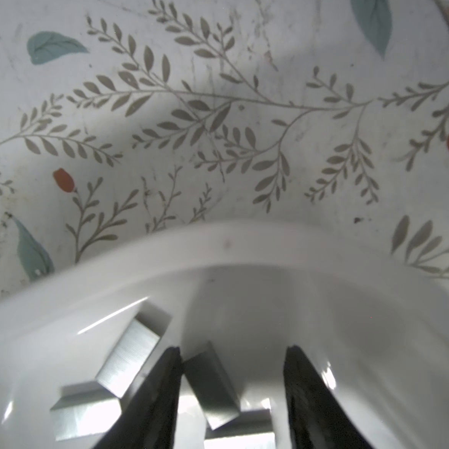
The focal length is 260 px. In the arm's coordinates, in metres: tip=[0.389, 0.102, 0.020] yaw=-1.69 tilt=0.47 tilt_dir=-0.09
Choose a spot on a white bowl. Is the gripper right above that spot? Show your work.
White bowl: pixel (259, 288)
Where the gripper would land: (231, 352)
Offset right in the picture ≈ 0.010 m
Offset up in the picture ≈ 0.023 m
Picture right, in the arm's axes = (cos(yaw), sin(yaw)) = (cos(-1.69), sin(-1.69)) = (-0.119, -0.993)
Picture up, in the arm's axes = (-sin(yaw), cos(yaw)) = (0.993, -0.119)
Move = offset right · picture right + offset up · picture up = 0.010 · (-0.119, -0.993) + 0.023 · (0.993, -0.119) = (0.022, -0.013) m
Goal = tip + move = (0.389, 0.102) + (0.022, -0.013) = (0.411, 0.089) m
Distance to move = √(0.022² + (-0.013)²) = 0.026 m
Lined up (within 0.02 m)? 0.026 ≥ 0.02, so no
